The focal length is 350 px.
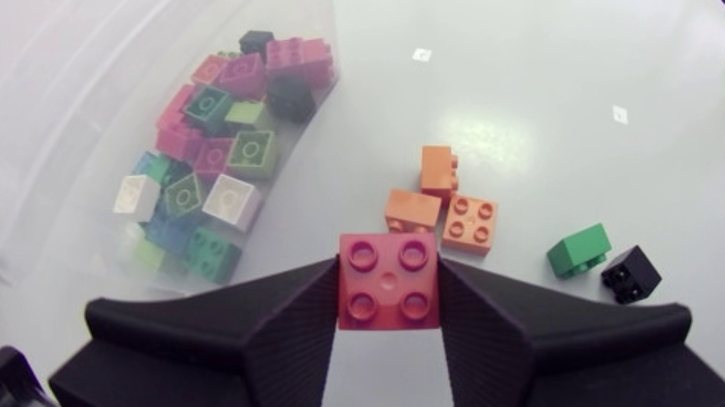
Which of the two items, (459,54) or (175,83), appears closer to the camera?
(175,83)

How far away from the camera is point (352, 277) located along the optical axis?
9.9 cm

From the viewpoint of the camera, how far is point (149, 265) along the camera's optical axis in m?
0.154

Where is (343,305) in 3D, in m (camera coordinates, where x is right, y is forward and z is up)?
(-0.006, 0.097, -0.029)

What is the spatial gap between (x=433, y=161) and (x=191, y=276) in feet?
0.558

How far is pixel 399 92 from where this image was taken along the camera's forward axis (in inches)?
11.16

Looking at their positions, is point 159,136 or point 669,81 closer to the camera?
point 159,136

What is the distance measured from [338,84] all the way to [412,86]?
6.6 centimetres

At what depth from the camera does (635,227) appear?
203 millimetres

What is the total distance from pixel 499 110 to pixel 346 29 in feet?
0.593

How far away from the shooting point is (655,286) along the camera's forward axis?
15.6cm

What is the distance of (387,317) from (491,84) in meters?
0.247

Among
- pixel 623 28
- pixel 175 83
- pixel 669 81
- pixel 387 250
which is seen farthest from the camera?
pixel 623 28

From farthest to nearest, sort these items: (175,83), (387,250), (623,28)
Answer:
(623,28)
(175,83)
(387,250)

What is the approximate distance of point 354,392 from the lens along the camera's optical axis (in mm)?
196

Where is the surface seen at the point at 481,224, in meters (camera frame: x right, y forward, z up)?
(0.074, 0.208, -0.014)

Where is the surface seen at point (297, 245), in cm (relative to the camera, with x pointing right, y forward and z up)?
(-4.6, 24.3, -3.0)

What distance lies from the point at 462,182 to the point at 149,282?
21.2cm

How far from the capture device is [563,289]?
7.79 inches

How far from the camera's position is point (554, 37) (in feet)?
0.945

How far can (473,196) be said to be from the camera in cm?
23.6

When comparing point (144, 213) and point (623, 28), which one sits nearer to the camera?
point (144, 213)

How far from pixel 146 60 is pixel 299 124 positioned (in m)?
0.171
